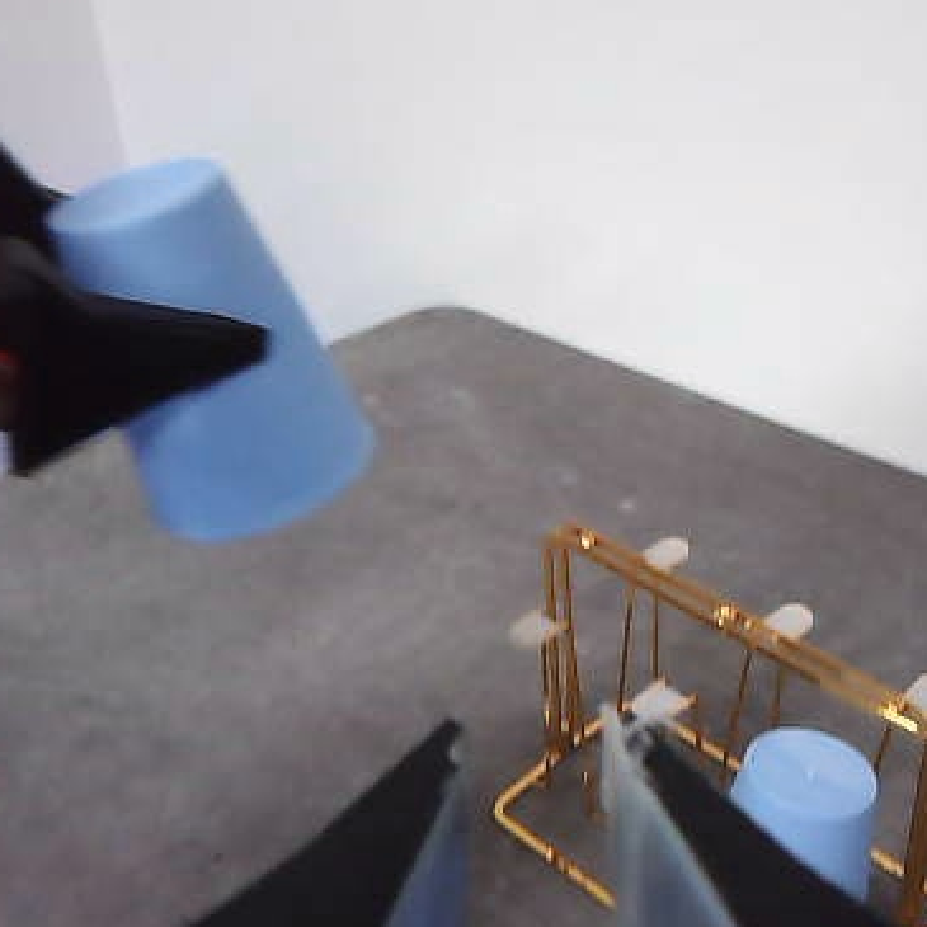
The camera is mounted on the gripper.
how far is the ribbed blue cup at (245, 453) off the gripper centerline, left or right?
A. left: 10.9 cm B. right: 10.9 cm
A
Does the TCP fall short of the ribbed blue cup at (245, 453) after 20 cm along its heading?
A. No B. Yes
B
